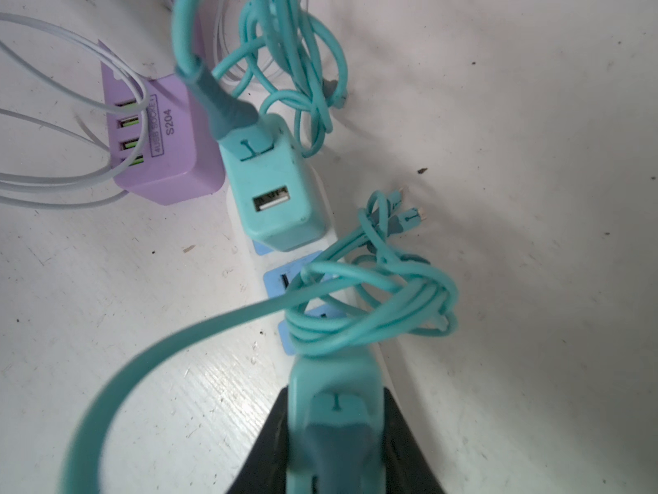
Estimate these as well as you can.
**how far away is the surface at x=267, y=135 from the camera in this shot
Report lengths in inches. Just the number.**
3.7

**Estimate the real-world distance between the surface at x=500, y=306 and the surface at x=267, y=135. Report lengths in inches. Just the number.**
5.9

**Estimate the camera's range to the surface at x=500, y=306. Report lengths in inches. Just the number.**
6.1

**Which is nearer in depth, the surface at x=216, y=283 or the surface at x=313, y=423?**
surface at x=313, y=423

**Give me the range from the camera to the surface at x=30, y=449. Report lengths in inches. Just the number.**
6.9

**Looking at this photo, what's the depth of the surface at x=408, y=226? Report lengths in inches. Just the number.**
6.4

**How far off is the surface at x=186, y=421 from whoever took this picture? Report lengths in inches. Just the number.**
6.5

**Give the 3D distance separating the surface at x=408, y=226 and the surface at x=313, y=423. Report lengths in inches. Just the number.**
4.7

